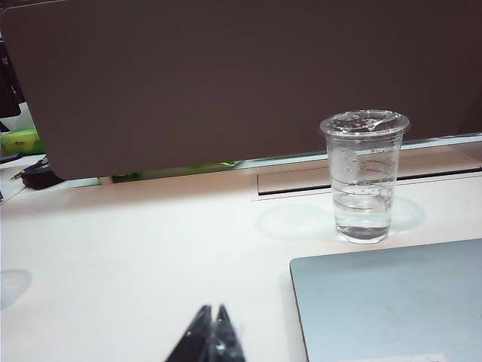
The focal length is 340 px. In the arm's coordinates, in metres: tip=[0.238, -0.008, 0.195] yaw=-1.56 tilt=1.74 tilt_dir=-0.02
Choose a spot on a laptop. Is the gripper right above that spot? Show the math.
Laptop: pixel (399, 305)
Where the gripper would land: below the image
Offset right in the image ~ 0.121 m
Offset up in the image ~ 0.169 m
Image right, in the arm's axes = (cos(yaw), sin(yaw)) = (cos(-1.56), sin(-1.56)) = (0.011, -1.000)
Image up, in the arm's axes = (-sin(yaw), cos(yaw)) = (1.000, 0.011)
Move = offset right * image right + offset up * image up = 0.121 * (0.011, -1.000) + 0.169 * (1.000, 0.011) = (0.170, -0.119) m
Target = tip + move = (0.238, -0.008) + (0.170, -0.119) = (0.408, -0.127) m
Length of the move = sqrt(0.170**2 + (-0.119)**2) = 0.208 m
Lined up (within 0.02 m)? 0.208 >= 0.02, so no
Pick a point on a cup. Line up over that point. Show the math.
Cup: pixel (364, 139)
Where the gripper would land: below the image
Offset right in the image ~ 0.128 m
Offset up in the image ~ 0.274 m
Image right, in the arm's axes = (cos(yaw), sin(yaw)) = (cos(-1.56), sin(-1.56)) = (0.011, -1.000)
Image up, in the arm's axes = (-sin(yaw), cos(yaw)) = (1.000, 0.011)
Move = offset right * image right + offset up * image up = 0.128 * (0.011, -1.000) + 0.274 * (1.000, 0.011) = (0.275, -0.125) m
Target = tip + move = (0.238, -0.008) + (0.275, -0.125) = (0.513, -0.133) m
Length of the move = sqrt(0.275**2 + (-0.125)**2) = 0.302 m
Lined up before moving (within 0.02 m)? 0.302 >= 0.02, so no
